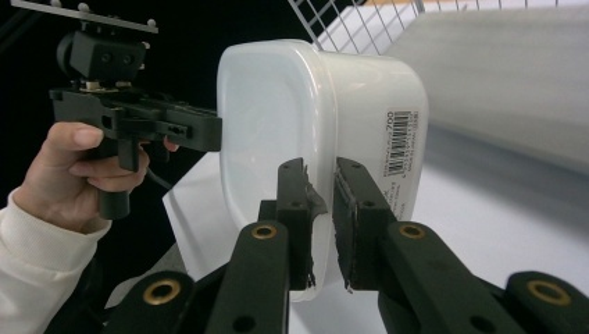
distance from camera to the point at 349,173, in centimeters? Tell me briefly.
The camera is separated from the point at 349,173 by 9.5 centimeters.
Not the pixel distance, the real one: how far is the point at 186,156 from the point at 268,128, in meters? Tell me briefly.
Straight-line distance, the point at 186,156 to the point at 268,128: 1.096 meters.
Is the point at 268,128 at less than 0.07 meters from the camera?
No.
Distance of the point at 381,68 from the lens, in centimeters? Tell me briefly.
The camera is separated from the point at 381,68 by 14.6 centimeters.
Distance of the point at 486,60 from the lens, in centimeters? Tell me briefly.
The camera sees the point at 486,60 at a depth of 29.2 centimeters.
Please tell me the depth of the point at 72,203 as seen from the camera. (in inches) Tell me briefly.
Measured from the camera, the point at 72,203 is 9.9 inches away.
